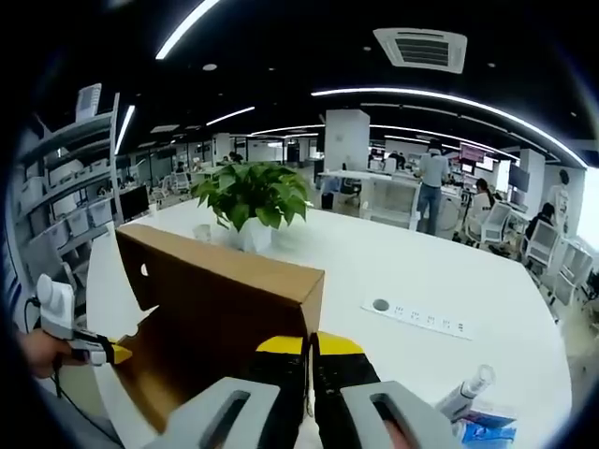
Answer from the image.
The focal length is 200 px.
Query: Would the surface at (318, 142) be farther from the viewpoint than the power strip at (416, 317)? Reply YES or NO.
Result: YES
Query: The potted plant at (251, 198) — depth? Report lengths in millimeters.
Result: about 547 mm
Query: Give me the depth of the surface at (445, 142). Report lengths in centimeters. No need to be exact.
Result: about 426 cm
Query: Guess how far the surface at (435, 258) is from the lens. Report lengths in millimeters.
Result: about 627 mm
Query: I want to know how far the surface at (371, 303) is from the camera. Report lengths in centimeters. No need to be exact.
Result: about 44 cm
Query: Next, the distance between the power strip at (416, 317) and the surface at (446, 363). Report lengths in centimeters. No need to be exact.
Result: about 14 cm
